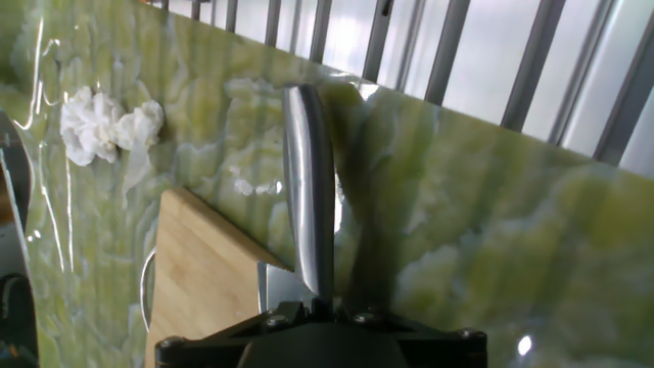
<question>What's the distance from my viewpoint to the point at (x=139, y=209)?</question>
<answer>443 mm</answer>
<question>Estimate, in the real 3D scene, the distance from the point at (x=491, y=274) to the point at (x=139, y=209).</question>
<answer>340 mm</answer>
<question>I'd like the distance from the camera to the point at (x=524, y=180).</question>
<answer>206 mm</answer>
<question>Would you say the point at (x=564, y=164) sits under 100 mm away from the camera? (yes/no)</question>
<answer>no</answer>
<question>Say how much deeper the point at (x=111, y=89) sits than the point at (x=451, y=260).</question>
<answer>194 mm</answer>
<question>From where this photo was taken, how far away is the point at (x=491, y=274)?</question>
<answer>225 mm</answer>
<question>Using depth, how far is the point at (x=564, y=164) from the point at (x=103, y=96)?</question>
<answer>380 mm</answer>
